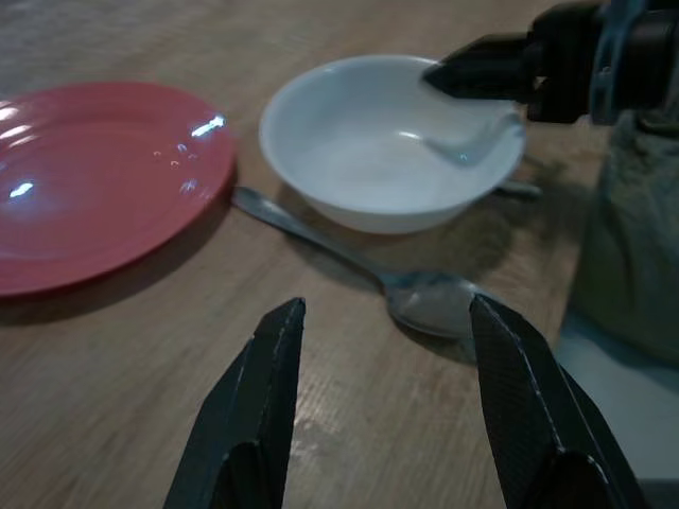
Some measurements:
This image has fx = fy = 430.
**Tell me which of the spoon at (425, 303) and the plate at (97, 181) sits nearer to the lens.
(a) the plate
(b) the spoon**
b

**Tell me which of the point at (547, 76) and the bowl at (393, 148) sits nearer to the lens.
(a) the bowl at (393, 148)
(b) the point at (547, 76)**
b

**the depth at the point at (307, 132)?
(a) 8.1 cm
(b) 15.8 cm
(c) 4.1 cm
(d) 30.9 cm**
d

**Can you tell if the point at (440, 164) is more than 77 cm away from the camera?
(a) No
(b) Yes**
a

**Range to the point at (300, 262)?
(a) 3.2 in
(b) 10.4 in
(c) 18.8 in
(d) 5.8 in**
b

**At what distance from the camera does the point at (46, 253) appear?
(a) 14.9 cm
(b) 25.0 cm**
b

